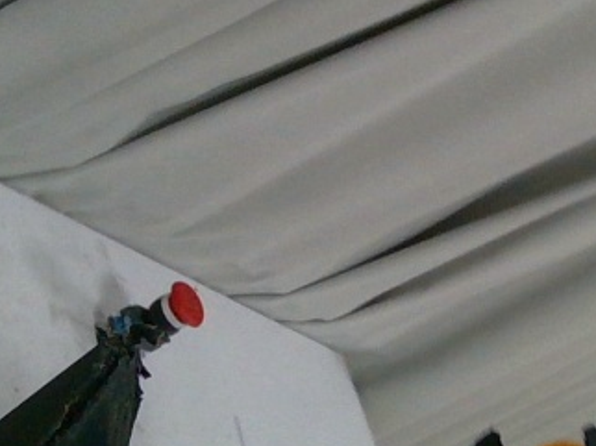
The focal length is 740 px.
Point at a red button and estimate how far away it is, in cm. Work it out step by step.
Pixel: (187, 308)
Edge pixels: (174, 283), (196, 326)
Size in the image = sqrt((196 - 174)**2 + (326 - 283)**2) = 48 px
True size ~ 3.7 cm
Depth = focal length * true size / size in the image = 740 * 3.7 / 48 = 57.0 cm
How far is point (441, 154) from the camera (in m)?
0.68
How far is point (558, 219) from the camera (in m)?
0.86
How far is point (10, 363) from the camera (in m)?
0.46
